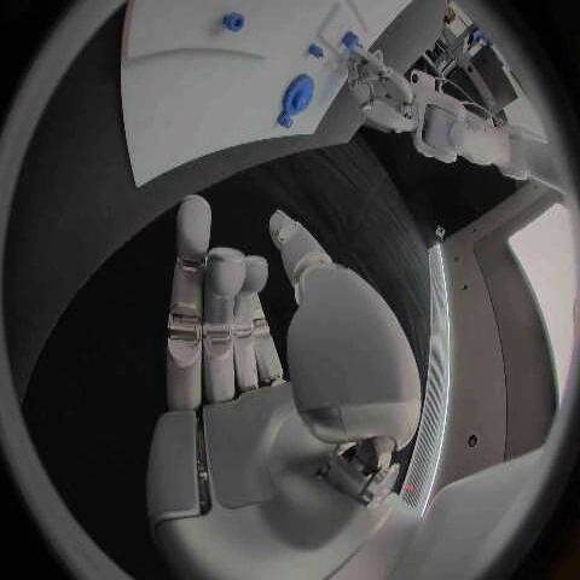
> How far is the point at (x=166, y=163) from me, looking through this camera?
138 millimeters
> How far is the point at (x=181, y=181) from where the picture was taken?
192 millimeters
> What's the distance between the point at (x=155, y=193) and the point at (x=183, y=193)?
49 millimeters
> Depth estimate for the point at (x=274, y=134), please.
252 millimeters
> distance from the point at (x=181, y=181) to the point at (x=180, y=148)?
62 millimeters
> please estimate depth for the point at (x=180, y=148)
139 millimeters
